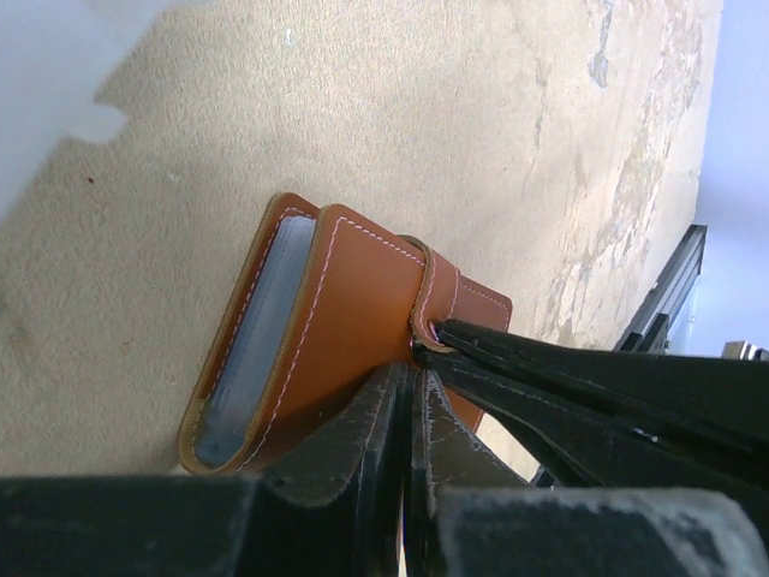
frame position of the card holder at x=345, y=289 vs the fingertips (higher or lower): higher
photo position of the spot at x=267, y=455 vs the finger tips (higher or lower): lower
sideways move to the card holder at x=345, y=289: left 1.3cm
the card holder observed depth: 12.5cm
